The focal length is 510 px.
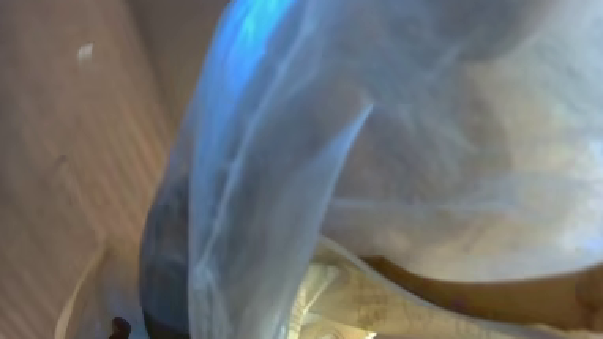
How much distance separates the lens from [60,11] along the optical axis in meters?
0.202

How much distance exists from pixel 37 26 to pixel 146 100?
0.067 meters

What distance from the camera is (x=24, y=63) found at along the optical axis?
18.8cm

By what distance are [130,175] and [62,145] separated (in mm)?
42

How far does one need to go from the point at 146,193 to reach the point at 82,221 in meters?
0.041

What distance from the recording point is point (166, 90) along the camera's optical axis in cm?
26.5

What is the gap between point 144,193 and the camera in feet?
0.832

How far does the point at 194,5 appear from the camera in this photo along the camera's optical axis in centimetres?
23.7

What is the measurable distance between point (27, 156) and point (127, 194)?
58 millimetres

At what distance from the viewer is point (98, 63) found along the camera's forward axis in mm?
221

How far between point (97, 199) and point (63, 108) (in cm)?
4.4

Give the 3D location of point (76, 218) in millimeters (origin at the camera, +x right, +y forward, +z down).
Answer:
(-97, 214, 21)

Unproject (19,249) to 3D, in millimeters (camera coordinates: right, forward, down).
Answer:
(-109, 190, 31)

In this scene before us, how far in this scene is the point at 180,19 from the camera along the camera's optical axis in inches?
9.60

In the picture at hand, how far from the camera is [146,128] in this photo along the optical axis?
0.824 ft

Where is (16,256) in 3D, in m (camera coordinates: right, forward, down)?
(-0.110, 0.189, 0.033)

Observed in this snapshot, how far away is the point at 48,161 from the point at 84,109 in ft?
0.095

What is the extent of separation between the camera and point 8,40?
18.2 cm
